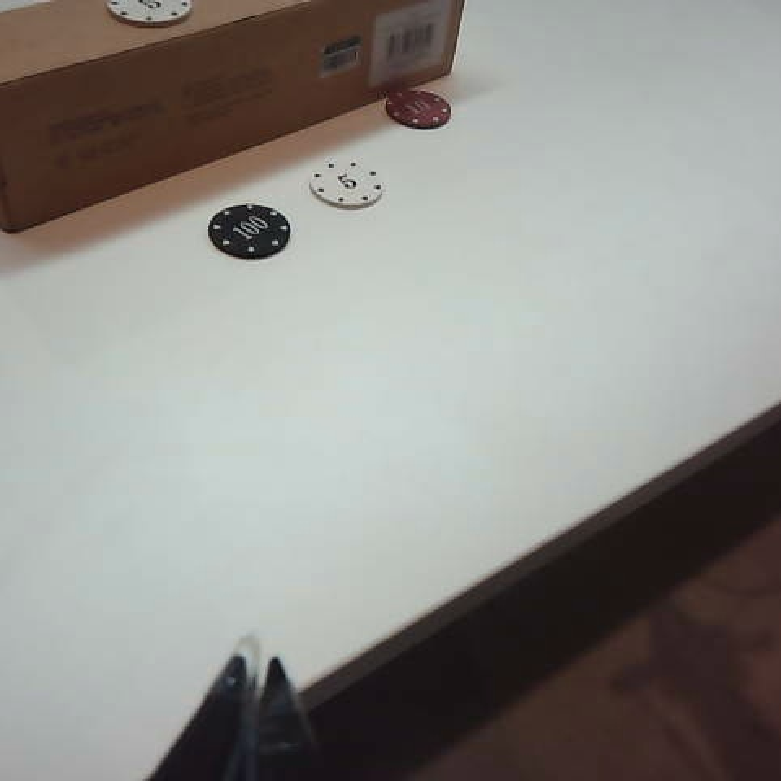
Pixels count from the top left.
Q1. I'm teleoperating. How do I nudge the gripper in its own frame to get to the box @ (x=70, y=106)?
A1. 4.0 in left / 1.3 in up / 10.8 in forward

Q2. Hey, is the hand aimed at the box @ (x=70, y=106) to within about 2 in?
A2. no

